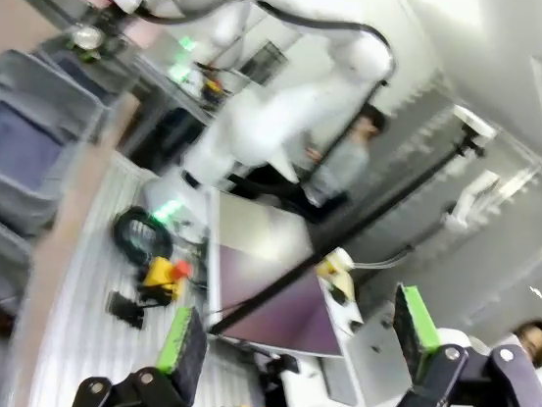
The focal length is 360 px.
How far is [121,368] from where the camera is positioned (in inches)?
21.52

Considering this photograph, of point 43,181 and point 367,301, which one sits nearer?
point 43,181

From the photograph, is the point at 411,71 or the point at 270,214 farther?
the point at 411,71

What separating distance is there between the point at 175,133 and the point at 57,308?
2.00m

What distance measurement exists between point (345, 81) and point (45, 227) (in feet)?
2.27

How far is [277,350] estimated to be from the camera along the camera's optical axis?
2.607 ft

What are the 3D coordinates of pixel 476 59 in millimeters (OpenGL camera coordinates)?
(1705, 1218, -2454)

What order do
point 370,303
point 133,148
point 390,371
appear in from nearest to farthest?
point 390,371 → point 133,148 → point 370,303

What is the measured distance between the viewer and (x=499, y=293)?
6.724ft

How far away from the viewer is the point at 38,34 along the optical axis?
2.266ft

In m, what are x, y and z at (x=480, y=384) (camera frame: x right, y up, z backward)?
(0.062, -0.054, -0.083)

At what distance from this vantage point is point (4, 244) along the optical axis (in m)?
0.30

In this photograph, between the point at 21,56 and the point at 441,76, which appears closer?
the point at 21,56

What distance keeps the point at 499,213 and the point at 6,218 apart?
286.3cm

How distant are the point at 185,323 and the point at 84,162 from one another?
0.60m

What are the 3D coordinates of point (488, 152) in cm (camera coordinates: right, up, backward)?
(186.9, 45.1, -265.0)

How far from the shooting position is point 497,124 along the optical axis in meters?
2.82

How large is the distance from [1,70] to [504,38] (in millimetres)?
2627

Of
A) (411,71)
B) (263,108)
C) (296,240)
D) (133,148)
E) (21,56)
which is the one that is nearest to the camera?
(21,56)

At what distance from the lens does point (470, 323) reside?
209.6 centimetres

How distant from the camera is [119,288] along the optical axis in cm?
67.0

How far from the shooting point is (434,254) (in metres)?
2.55

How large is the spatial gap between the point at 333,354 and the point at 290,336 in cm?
13.6
